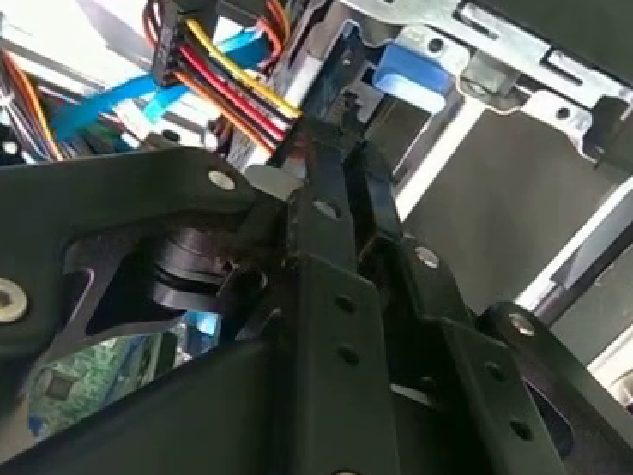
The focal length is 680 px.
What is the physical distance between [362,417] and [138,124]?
0.696 feet

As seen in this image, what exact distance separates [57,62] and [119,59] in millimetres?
30

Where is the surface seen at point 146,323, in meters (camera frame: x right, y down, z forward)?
(-0.026, 0.013, 0.105)

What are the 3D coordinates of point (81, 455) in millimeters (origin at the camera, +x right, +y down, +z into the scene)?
(-22, 20, 63)

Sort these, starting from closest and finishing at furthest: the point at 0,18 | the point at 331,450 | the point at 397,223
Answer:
the point at 331,450, the point at 397,223, the point at 0,18

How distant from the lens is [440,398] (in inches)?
3.81

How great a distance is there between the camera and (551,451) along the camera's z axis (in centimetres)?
8.5

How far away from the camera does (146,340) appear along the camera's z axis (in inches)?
14.60

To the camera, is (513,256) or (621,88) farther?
(513,256)

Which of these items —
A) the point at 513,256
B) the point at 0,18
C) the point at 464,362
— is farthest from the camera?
the point at 0,18

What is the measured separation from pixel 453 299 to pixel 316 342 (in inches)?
1.77

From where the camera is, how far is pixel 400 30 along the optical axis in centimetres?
14.8

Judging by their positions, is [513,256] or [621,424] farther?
[513,256]

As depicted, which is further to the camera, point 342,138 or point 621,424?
point 342,138

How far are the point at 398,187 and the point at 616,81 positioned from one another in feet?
0.191

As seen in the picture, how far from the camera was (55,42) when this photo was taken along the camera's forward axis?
30.9cm

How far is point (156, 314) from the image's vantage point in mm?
106

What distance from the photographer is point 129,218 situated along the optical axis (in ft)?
0.299

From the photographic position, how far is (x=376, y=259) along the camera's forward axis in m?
0.130

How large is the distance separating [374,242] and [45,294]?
0.069 metres

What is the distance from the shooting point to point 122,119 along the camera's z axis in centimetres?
26.1

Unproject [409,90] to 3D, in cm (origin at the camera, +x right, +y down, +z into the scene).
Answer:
(2.1, -3.3, 15.3)

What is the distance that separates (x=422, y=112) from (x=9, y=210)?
0.363 ft
